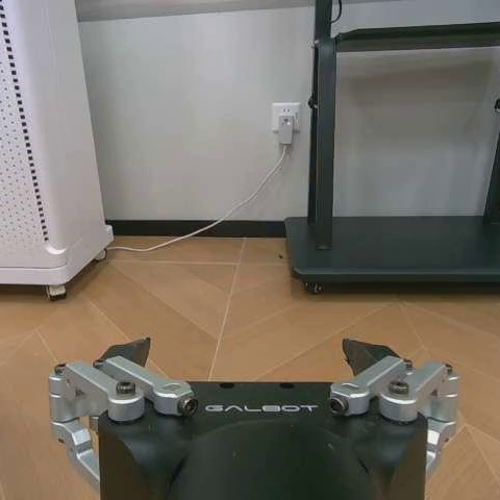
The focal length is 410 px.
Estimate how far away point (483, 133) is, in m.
1.20
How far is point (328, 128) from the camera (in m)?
0.98
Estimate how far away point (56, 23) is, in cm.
90.7
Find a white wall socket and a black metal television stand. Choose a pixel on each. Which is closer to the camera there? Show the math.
White wall socket: pixel (279, 108), depth ~ 124.6 cm
Black metal television stand: pixel (490, 247), depth ~ 101.8 cm
Depths: 101.8 < 124.6
Answer: black metal television stand
